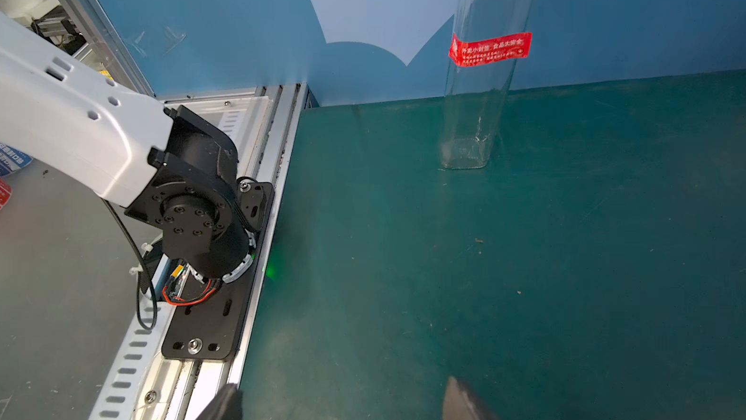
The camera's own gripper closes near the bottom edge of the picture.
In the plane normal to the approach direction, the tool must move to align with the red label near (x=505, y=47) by 14.3 centimeters right and 9.0 centimeters up.
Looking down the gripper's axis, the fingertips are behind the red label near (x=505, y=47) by 24.9 centimeters.
